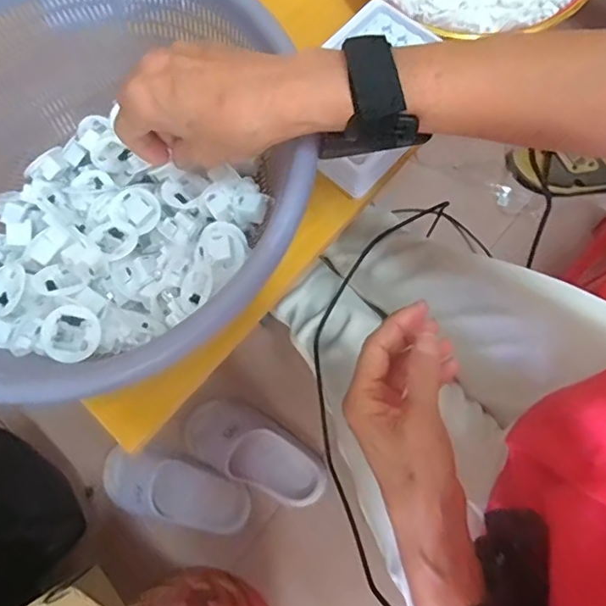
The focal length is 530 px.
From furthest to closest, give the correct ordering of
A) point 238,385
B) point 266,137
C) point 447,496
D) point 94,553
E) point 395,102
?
point 238,385 > point 94,553 > point 447,496 > point 266,137 > point 395,102

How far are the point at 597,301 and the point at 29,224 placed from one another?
19.27 inches

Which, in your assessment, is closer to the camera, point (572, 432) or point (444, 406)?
point (572, 432)

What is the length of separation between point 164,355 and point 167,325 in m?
0.055

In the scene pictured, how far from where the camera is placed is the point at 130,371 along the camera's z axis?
0.281 m

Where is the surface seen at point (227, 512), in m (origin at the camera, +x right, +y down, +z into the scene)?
(-0.110, 0.304, 0.829)

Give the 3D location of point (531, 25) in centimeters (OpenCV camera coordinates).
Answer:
(19.1, -23.1, 41.6)

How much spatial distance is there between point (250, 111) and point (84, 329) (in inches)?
6.45

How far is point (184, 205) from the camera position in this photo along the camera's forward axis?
361 mm

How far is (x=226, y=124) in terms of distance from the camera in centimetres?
26.9

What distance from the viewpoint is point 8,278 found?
34.0 centimetres

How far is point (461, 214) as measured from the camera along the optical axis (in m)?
0.911

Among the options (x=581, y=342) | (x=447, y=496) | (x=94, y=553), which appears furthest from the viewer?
(x=94, y=553)

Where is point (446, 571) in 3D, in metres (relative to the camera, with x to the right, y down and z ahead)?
(0.076, 0.140, 0.295)

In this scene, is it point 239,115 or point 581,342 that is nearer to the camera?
point 239,115

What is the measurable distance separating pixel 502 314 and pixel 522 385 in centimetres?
6.7

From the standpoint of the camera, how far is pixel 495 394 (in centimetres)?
51.7

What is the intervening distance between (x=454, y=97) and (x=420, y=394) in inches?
6.46

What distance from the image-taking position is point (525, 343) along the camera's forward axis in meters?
0.492

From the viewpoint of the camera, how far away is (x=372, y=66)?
24.6 cm

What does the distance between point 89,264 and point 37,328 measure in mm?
46

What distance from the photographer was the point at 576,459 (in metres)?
0.350
